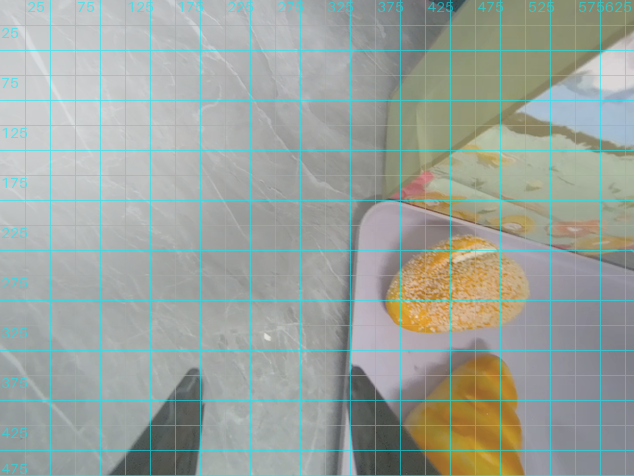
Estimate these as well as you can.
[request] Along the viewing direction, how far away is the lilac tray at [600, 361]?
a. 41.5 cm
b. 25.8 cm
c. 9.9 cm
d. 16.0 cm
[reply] b
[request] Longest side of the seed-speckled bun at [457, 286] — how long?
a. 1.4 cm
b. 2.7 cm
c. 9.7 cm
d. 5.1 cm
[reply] c
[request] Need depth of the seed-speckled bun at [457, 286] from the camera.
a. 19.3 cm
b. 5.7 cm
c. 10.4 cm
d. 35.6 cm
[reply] a
